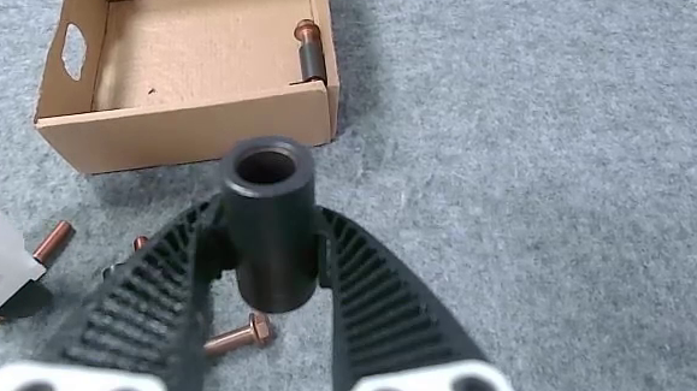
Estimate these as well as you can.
Q1. I'd like to know the width of the black sleeve. (in millimeters)
A1. 20 mm

